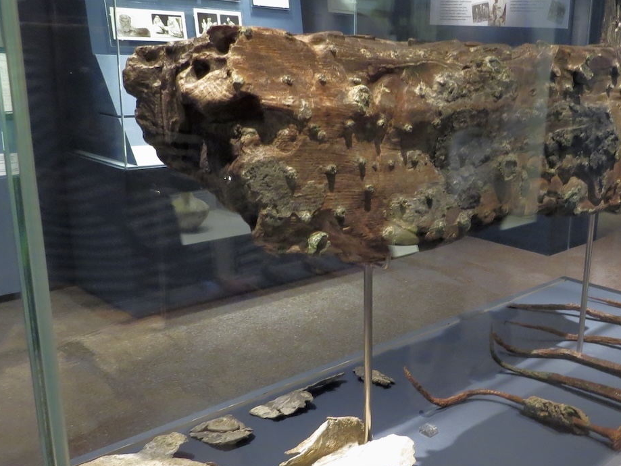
The distance between the lens and the black and white photograph at x=147, y=24 is 2.81 metres.
Measured from the camera, the point at x=259, y=441 is 3.66 metres away.
The range from the camera to the point at x=254, y=452 is 3.60 metres.
